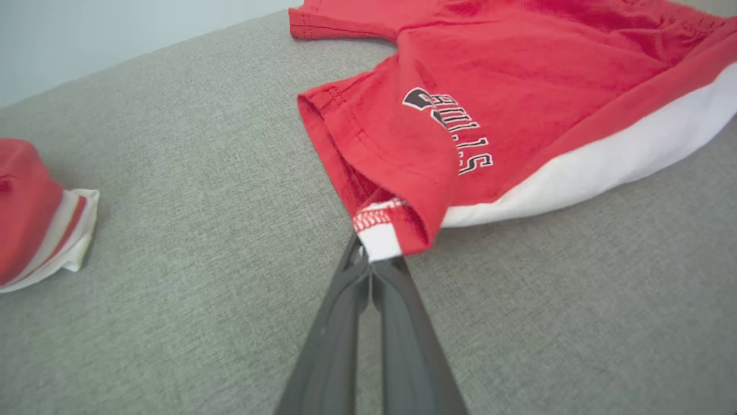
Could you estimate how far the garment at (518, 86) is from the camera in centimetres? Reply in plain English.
Around 18 centimeters.
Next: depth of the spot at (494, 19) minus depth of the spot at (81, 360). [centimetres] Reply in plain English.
That's about 10 centimeters.
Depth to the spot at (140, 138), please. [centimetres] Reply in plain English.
I'd estimate 17 centimeters.
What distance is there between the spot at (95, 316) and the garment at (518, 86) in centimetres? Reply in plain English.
Just about 25 centimeters.
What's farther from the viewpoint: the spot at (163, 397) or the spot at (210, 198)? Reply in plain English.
I think the spot at (210, 198).
